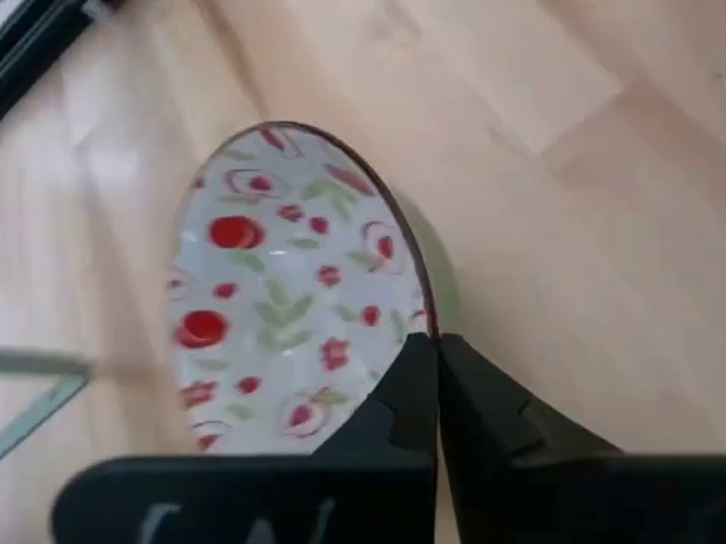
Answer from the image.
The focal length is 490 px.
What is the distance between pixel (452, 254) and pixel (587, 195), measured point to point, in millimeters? 53 mm.
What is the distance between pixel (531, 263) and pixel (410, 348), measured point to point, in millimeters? 92 mm.
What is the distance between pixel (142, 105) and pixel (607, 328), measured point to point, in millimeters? 324 mm.
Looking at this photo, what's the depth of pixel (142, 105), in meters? 0.342 m.
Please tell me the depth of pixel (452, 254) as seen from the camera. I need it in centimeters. 18.8 cm.
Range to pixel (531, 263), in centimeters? 17.1 cm.
